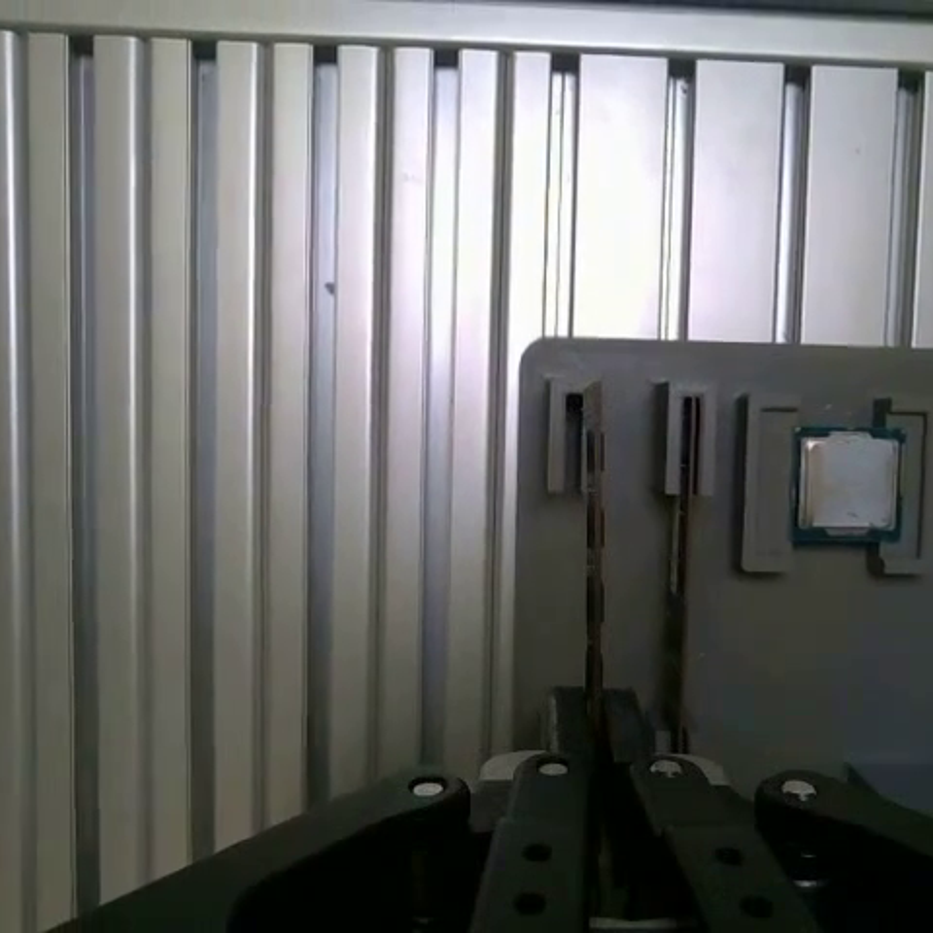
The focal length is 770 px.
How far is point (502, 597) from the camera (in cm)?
25.9
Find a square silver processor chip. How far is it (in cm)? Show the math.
Position in the image: (850, 467)
Opposite edges: (846, 535), (850, 432)
Apparent size = sqrt((850 - 846)^2 + (535 - 432)^2) = 103 px
Physical size: about 3.3 cm
Distance from the camera = focal length * physical size / apparent size = 770 * 3.3 / 103 = 24.7 cm
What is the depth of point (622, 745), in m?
0.13
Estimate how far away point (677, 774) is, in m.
0.11
